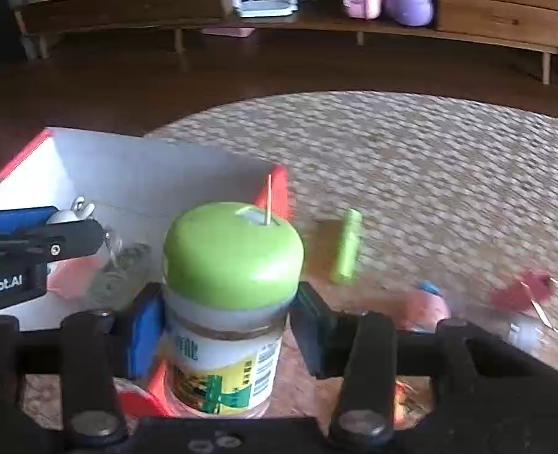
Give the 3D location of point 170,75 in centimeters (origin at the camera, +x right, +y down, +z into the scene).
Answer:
(-44.9, -63.1, 178.4)

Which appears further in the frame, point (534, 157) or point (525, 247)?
point (534, 157)

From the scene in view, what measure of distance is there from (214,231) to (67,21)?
2.232 m

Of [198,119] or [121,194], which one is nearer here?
[121,194]

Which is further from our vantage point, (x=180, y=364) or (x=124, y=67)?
(x=124, y=67)

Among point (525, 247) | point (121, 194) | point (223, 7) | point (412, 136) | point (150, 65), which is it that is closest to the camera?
point (525, 247)

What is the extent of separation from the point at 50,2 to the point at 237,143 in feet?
6.140

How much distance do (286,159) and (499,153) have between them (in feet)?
0.884

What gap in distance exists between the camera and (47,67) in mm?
2022

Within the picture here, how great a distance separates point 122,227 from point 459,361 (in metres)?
0.449

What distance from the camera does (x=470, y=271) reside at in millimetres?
404

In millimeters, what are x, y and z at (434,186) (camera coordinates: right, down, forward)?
(174, -42, 486)

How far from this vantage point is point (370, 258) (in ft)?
1.401

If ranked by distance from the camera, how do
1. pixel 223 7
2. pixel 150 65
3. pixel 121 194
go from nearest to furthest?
pixel 121 194 < pixel 223 7 < pixel 150 65

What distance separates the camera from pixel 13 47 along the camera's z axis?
6.721 feet

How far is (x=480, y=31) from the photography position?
1.430m

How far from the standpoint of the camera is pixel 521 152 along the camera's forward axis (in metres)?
0.510

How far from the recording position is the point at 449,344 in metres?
0.085

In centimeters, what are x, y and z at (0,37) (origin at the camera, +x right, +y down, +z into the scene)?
(-153.3, -103.5, 201.7)

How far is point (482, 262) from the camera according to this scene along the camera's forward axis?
0.408m

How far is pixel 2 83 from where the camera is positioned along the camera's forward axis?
78.31 inches

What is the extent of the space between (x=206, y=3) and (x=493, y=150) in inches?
59.17

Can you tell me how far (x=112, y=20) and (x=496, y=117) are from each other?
180.8 cm
